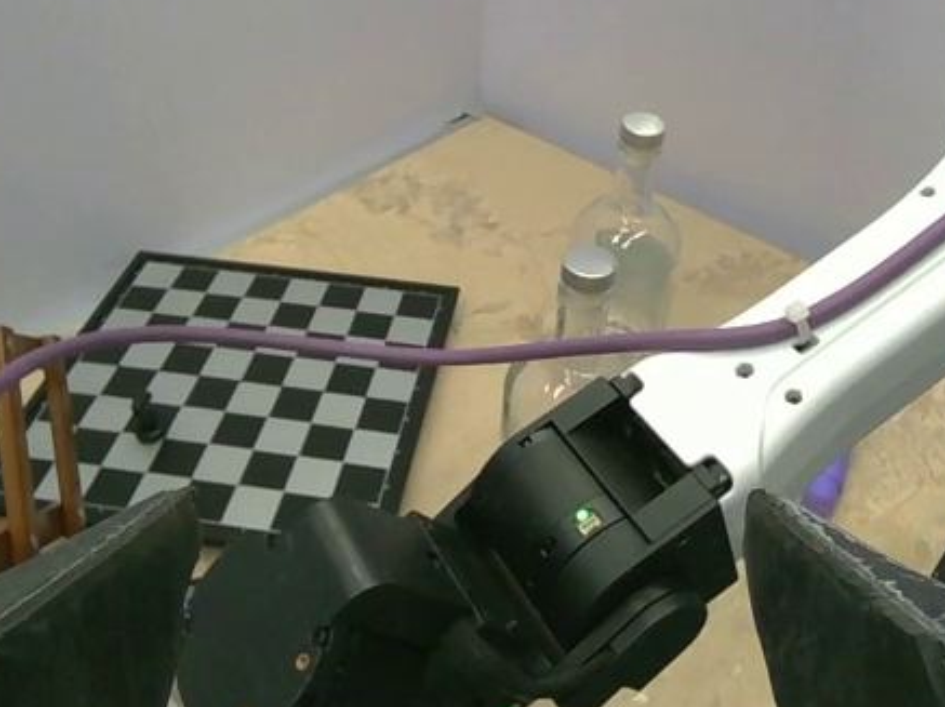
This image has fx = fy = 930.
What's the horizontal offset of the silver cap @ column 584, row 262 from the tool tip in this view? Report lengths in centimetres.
4.7 cm to the right
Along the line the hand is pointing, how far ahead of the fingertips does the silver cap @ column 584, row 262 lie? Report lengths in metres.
0.323 m
